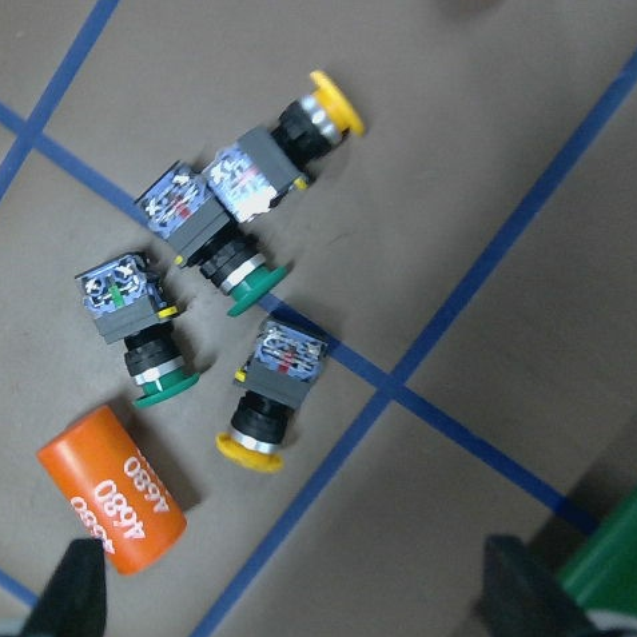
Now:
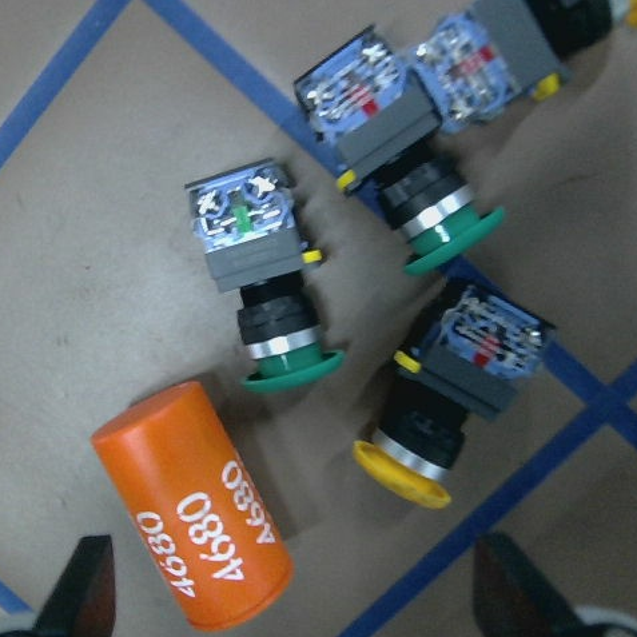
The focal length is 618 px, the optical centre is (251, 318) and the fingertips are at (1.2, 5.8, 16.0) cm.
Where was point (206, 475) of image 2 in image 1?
[112, 468]
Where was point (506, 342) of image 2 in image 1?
[297, 355]
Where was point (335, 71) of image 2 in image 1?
[159, 192]
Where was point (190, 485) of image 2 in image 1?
[101, 476]
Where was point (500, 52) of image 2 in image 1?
[260, 170]
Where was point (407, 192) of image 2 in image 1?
[215, 266]
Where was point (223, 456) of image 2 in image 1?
[125, 454]
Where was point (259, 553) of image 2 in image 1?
[156, 518]
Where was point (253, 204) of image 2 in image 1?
[121, 283]
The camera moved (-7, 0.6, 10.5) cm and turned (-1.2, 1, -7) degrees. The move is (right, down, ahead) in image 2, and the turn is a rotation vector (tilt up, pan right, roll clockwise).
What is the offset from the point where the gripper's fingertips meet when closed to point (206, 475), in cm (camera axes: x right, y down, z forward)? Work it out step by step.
Same point in image 1: (112, 468)
Lens distortion: small
With the camera's turn undone = (112, 468) rotated by (1.2, -1, 7) degrees = (85, 436)
Parallax in x = 85 - 206 = -121 px
Pixels from centre = 85 - 251 = -166 px
Depth = (focal length · move right - pixels from centre · move ahead) / parallax = (618 · (-7) - (-166) · 10.5) / (-121) = (-4326 - (-1743)) / (-121) = -2583 / (-121) = 21.3 cm
Right of the camera = (x - centre x) · depth / focal length = (206 - 251) · 21.3 / 618 = -1.6 cm
Down from the camera = (y - centre y) · depth / focal length = (475 - 318) · 21.3 / 618 = 5.4 cm
Offset = (right, down, depth) - fingertips = (-1.6, 5.4, 21.3) - (1.2, 5.8, 16.0) = (-2.8, -0.4, 5.3) cm
Would closing now pinch that exact spot? no
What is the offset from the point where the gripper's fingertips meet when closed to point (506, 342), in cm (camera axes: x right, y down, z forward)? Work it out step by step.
Same point in image 1: (297, 355)
Lens distortion: small
With the camera's turn undone = (297, 355) rotated by (1.2, -1, 7) degrees = (282, 347)
Parallax in x = 282 - 506 = -224 px
Pixels from centre = 282 - 251 = 31 px
Depth = (focal length · move right - pixels from centre · move ahead) / parallax = (618 · (-7) - 31 · 10.5) / (-224) = (-4326 - 325.5) / (-224) = -4651.5 / (-224) = 20.8 cm
Right of the camera = (x - centre x) · depth / focal length = (506 - 251) · 20.8 / 618 = 8.6 cm
Down from the camera = (y - centre y) · depth / focal length = (342 - 318) · 20.8 / 618 = 0.8 cm
Offset = (right, down, depth) - fingertips = (8.6, 0.8, 20.8) - (1.2, 5.8, 16.0) = (7.4, -5.0, 4.8) cm
Would closing now pinch that exact spot? no
